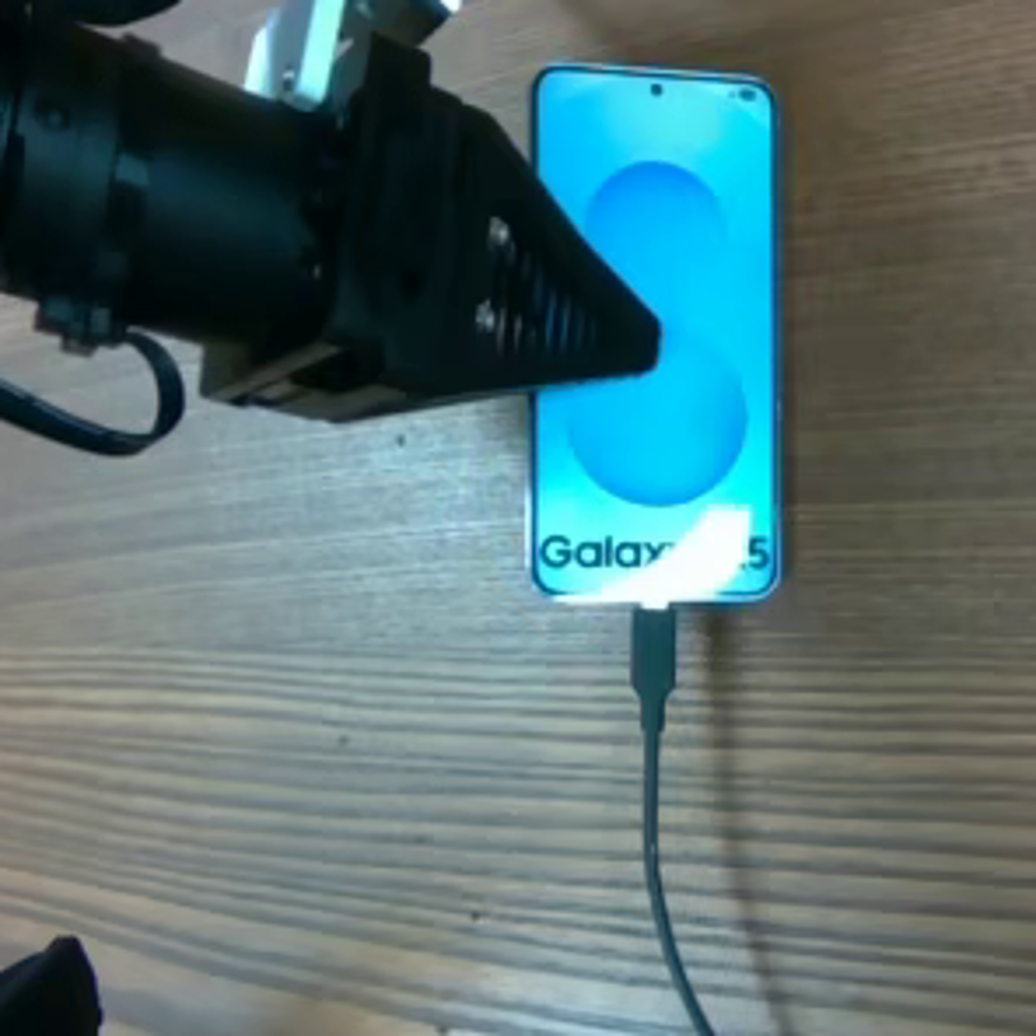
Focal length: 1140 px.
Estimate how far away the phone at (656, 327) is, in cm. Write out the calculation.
Physical size ~ 14.6 cm
Edge pixels: (656, 71), (656, 603)
Apparent size = 603 - 71 = 532 px
Distance = focal length * physical size / apparent size = 1140 * 14.6 / 532 = 31.3 cm
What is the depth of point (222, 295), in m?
0.238
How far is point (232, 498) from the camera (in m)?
0.400
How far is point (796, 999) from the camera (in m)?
0.319
